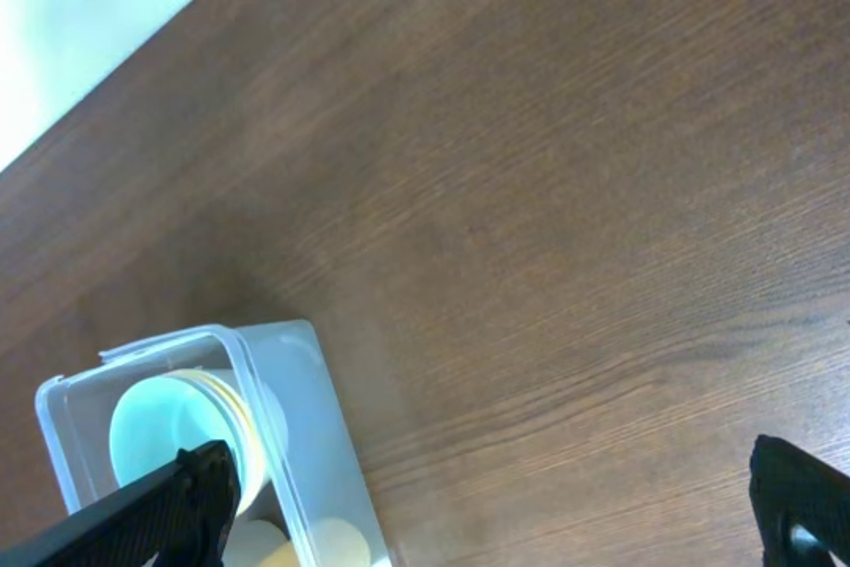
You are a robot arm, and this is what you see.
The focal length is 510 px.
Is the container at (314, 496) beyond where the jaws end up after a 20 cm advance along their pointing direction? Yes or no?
no
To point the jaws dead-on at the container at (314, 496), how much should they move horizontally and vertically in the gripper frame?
left by 11.1 cm, down by 19.4 cm
